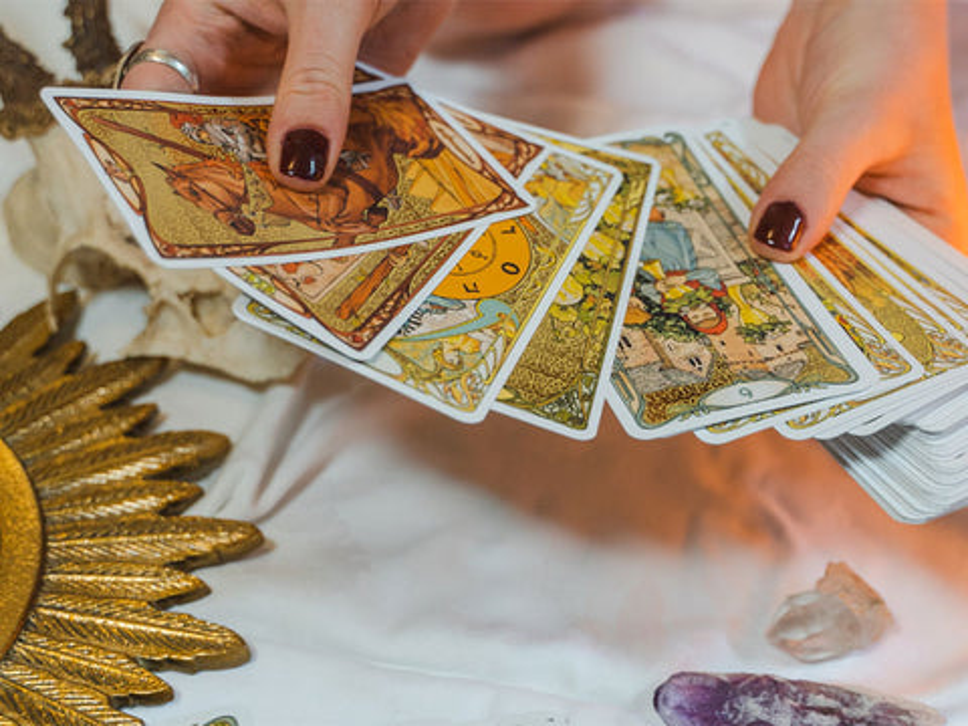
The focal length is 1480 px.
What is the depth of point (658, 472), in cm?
48.2
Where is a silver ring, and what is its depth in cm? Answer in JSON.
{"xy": [154, 57], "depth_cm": 43.0}
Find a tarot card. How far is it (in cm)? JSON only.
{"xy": [263, 218], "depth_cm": 40.0}
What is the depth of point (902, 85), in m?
0.47
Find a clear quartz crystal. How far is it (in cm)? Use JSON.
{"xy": [829, 618], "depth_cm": 44.1}
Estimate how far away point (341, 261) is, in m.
0.40
